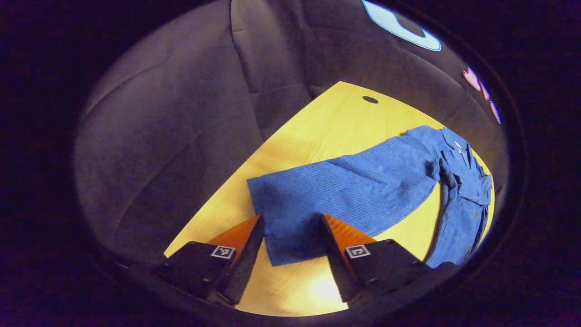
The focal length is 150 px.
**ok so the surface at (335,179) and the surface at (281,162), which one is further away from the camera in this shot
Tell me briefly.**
I think the surface at (281,162).

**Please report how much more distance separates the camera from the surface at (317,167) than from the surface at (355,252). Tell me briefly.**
By about 4.6 inches.

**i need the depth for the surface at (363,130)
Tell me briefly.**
Maybe 9.3 inches.

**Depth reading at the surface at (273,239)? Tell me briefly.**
5.1 inches.

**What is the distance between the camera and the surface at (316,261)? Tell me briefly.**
Somewhere near 4.5 inches.

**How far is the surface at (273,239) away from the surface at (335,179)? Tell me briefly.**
~4.1 inches

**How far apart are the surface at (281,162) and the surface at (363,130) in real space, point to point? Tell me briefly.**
I get 6.6 inches.

